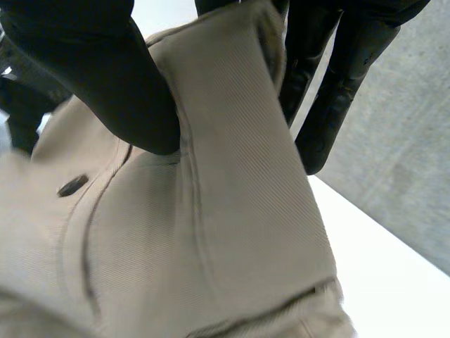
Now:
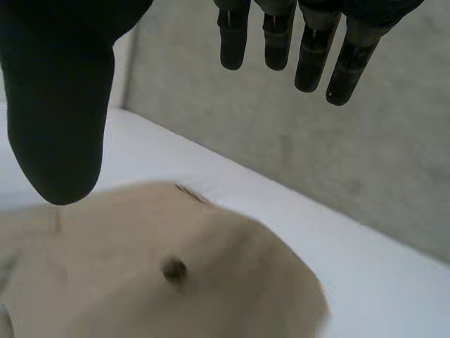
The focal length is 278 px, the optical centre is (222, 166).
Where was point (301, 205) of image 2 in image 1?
[408, 262]
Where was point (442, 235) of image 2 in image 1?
out of view
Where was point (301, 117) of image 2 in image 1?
[432, 151]
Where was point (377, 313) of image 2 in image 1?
out of view
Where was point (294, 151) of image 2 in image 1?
[410, 190]
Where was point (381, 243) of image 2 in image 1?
out of view
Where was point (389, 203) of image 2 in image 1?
out of view
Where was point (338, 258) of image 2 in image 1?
out of view
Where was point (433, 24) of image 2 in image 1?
out of view
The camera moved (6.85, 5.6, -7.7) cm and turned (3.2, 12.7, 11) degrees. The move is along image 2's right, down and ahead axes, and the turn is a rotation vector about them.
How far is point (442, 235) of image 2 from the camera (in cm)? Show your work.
In image 1: out of view, so can't triangulate
Depth ≈ 52.8 cm
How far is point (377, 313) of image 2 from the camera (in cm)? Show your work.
In image 1: out of view, so can't triangulate
Depth ≈ 40.2 cm
